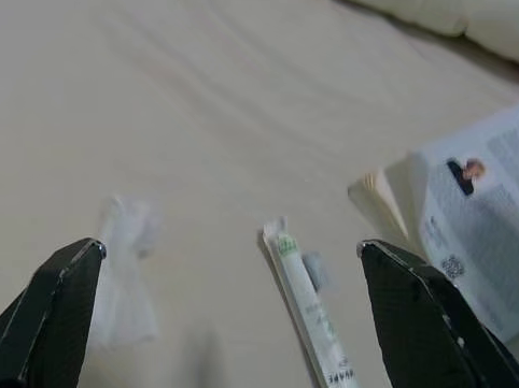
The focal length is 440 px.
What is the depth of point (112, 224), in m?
0.317
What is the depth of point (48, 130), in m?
0.357
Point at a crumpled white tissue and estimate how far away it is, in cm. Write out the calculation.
Pixel: (123, 283)
Edge pixels: (123, 344), (125, 197)
Span in pixels = sqrt((125 - 123)**2 + (344 - 197)**2) = 147 px
Actual span ~ 10.6 cm
Distance = focal length * actual span / span in pixels = 440 * 10.6 / 147 = 31.7 cm
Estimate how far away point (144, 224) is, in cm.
32.0
